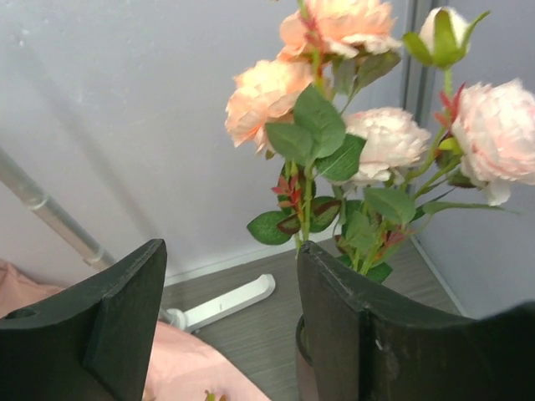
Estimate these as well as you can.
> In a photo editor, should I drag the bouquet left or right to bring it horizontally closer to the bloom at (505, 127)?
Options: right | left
right
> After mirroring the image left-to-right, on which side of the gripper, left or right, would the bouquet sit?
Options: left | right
left
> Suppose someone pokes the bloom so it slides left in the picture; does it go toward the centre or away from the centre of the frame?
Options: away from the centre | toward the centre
toward the centre
